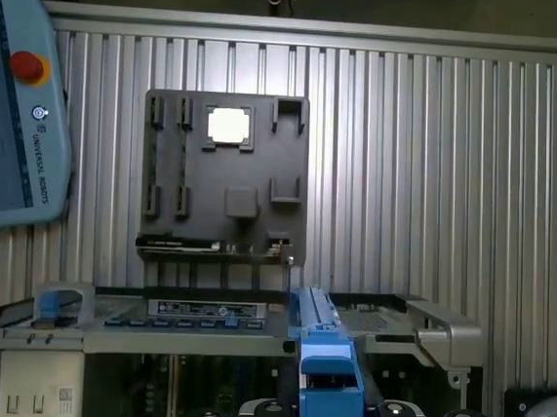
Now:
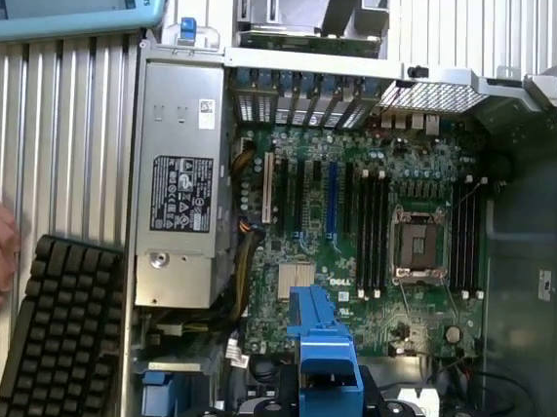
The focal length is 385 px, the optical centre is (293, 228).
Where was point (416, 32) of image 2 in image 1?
[337, 206]
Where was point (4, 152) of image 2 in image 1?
out of view
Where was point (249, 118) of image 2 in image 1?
hidden
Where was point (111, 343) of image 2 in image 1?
out of view
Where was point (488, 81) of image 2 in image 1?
[377, 336]
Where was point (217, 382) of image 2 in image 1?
out of view
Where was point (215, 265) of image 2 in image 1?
out of view
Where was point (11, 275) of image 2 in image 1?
out of view
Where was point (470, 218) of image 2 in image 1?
hidden
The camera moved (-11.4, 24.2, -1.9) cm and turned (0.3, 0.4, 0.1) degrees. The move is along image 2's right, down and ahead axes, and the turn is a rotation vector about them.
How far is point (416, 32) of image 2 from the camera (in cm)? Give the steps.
In image 1: (337, 206)
Lens distortion: small
With the camera's turn undone = (337, 206) rotated by (-0.3, -0.4, -0.1) degrees = (334, 208)
Shift in y = 208 - 32 = 176 px
Pixels from centre = 208 - 228 = -20 px
Depth = (focal length × move down - pixels from centre × move ahead) / shift = (385 × 24.2 - (-20) × (-1.9)) / 176 = (9317 - 38) / 176 = 9279 / 176 = 52.7 cm
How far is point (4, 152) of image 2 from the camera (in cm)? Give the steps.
In image 1: out of view, so can't triangulate
Depth by eye ≈ 48.0 cm
